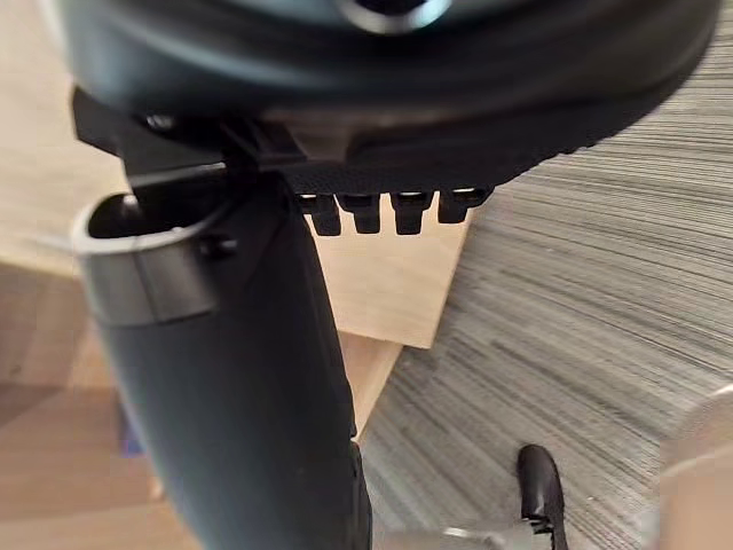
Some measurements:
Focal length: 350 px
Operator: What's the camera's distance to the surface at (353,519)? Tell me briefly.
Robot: Close to 83mm.
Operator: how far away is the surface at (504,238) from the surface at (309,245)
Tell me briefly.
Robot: Estimated: 789mm.
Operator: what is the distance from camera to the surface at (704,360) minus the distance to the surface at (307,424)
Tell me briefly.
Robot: About 443mm further away.
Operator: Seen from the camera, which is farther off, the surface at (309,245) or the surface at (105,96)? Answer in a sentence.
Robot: The surface at (309,245) lies farther out.
